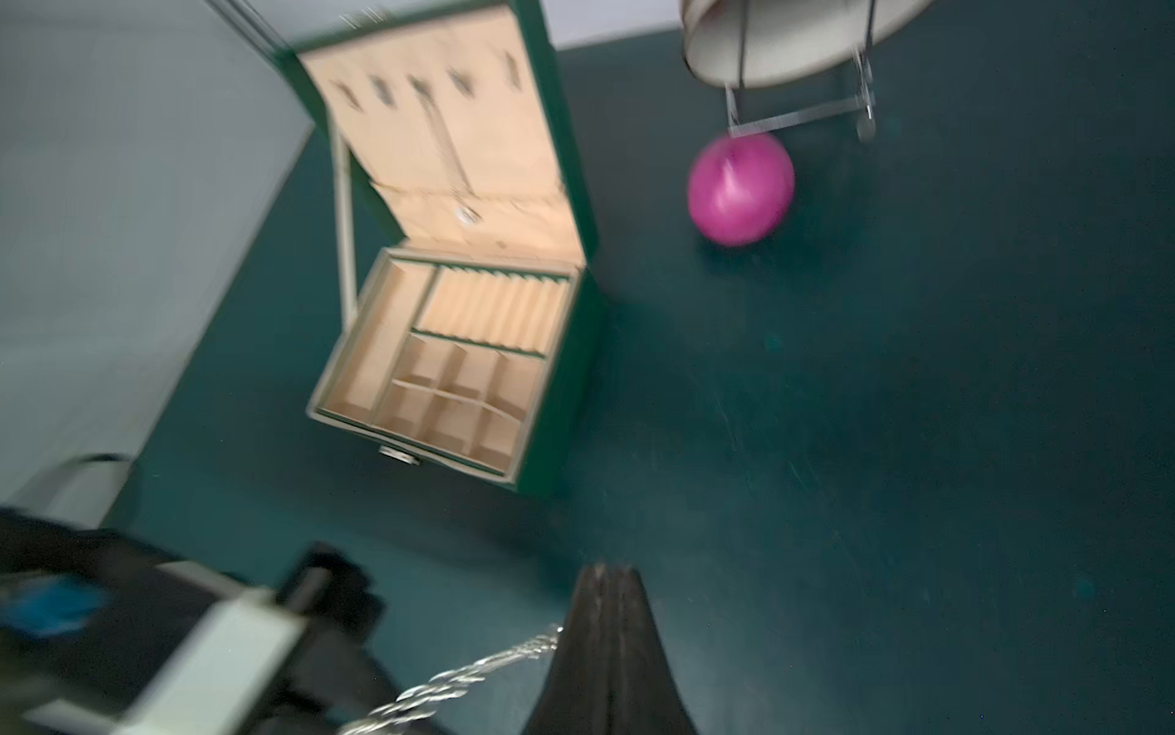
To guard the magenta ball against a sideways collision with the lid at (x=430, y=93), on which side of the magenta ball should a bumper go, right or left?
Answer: Left
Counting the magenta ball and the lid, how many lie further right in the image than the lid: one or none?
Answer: One
